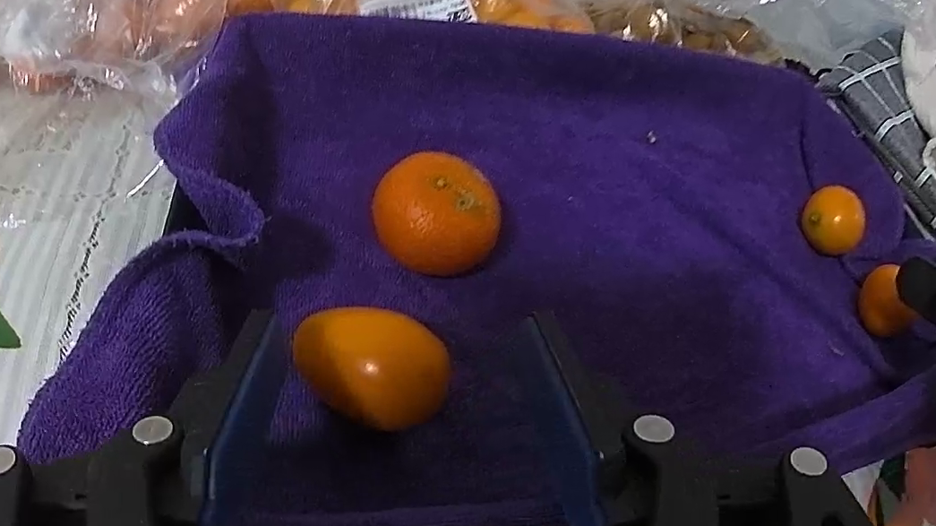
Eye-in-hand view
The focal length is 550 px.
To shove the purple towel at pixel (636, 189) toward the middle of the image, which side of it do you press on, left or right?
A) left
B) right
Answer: B) right
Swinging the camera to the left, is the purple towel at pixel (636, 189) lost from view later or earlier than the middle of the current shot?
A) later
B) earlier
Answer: B) earlier
